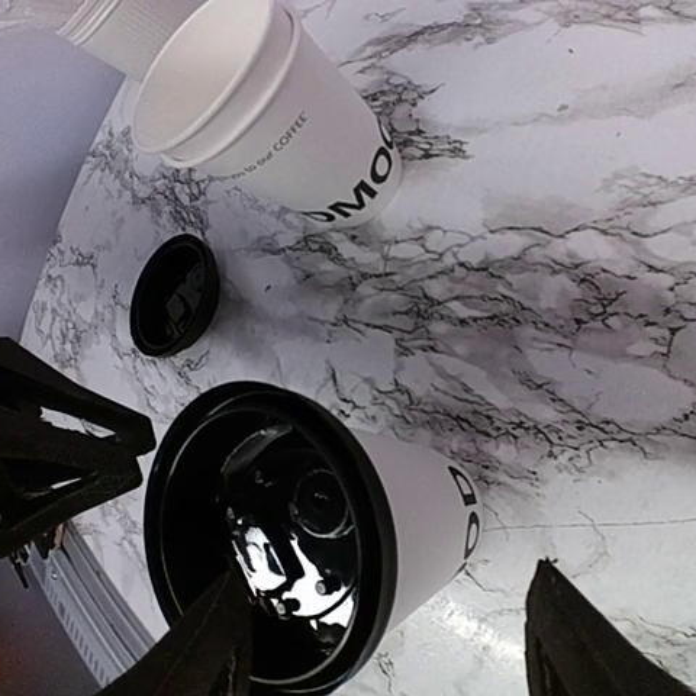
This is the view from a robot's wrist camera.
### Checking alignment with the white cup seen at (x=241, y=100): does the arm go left or right?
I'm going with left.

### How far do I shift left or right to line up with the black lid seen at (x=177, y=293) (inches)? No need to be exact.
Around 6 inches to the left.

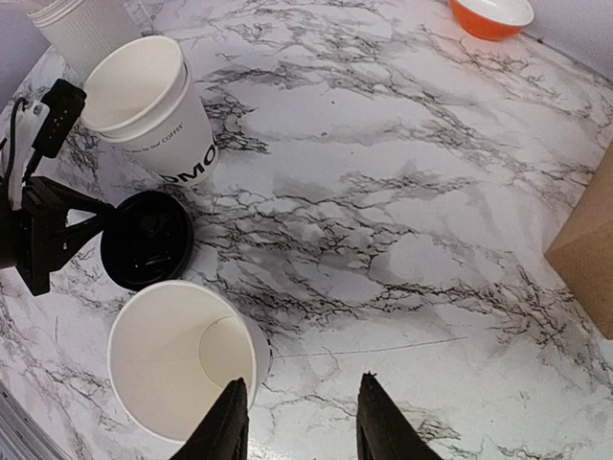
### Checking alignment with the black lid: does the arm go left or right?
I'm going with left.

### How far do I shift left or right to line up with the white cup seen at (x=158, y=128) (inches)? No need to be exact.
Around 4 inches to the left.

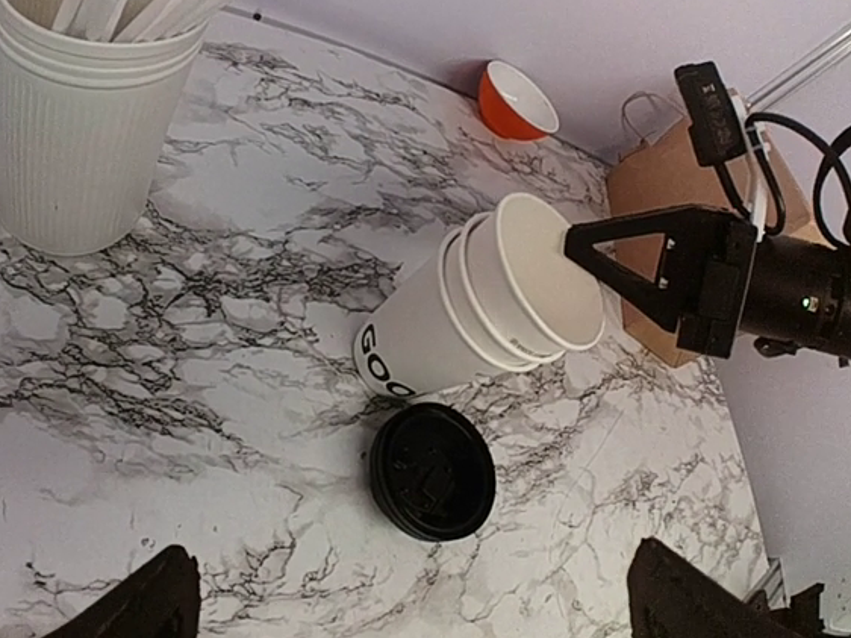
### Checking alignment with the black lid: does the arm go left or right?
I'm going with right.

### How far do I shift left or right to line up with the white cup seen at (x=544, y=287) (inches)? No need to be exact.
Around 3 inches to the right.

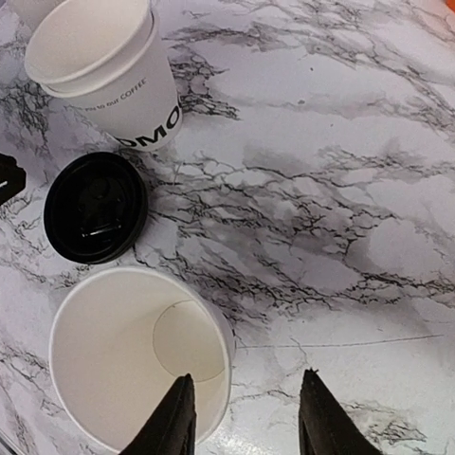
### Checking alignment with the black lid: does the arm go left or right?
I'm going with left.

### How far do I shift left or right to line up with the white cup seen at (x=132, y=329) (inches)? No need to be exact.
Around 3 inches to the left.

